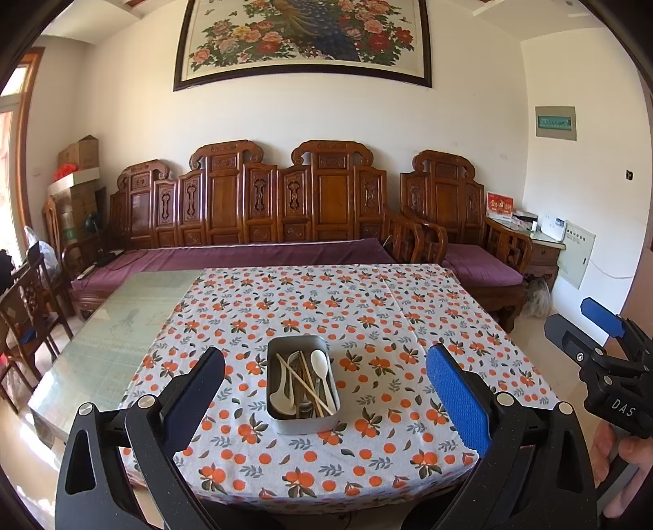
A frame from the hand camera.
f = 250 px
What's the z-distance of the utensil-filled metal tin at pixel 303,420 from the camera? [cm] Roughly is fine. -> The utensil-filled metal tin at pixel 303,420 sits about 35 cm away.
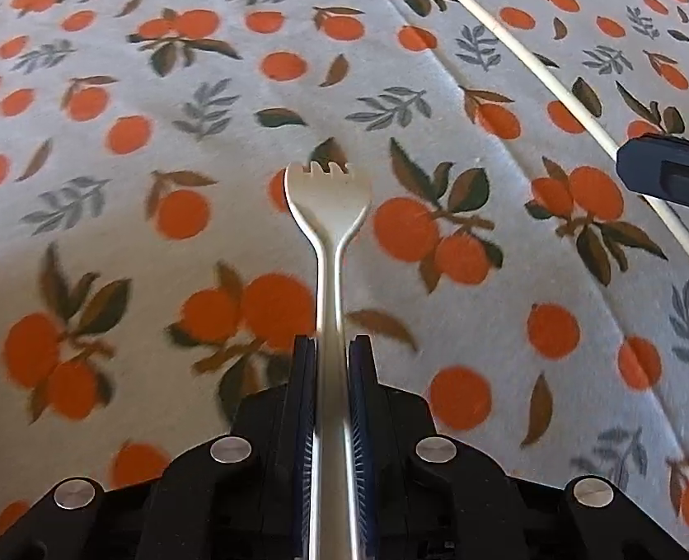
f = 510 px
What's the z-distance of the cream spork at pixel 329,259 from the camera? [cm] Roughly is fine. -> The cream spork at pixel 329,259 sits about 14 cm away.
